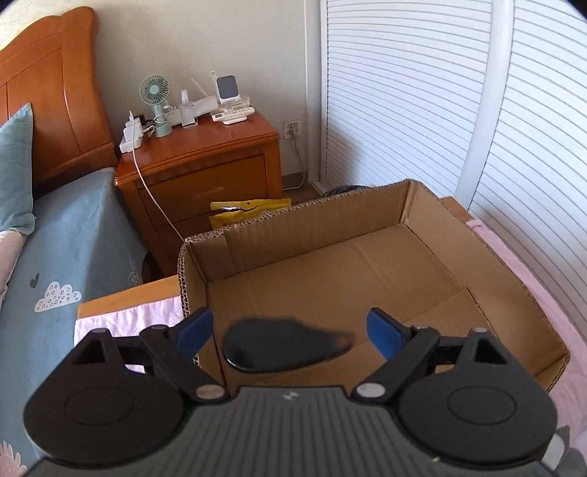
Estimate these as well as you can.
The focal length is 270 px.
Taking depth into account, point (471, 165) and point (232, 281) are 54.3 cm apart.
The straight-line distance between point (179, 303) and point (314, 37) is 110.3 cm.
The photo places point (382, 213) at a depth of 29.1 cm.
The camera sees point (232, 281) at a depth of 26.6 cm.
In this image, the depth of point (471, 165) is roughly 48.2 cm.
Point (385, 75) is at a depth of 66.6 cm.
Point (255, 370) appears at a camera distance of 18.4 cm.
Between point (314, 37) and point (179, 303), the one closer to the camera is point (179, 303).
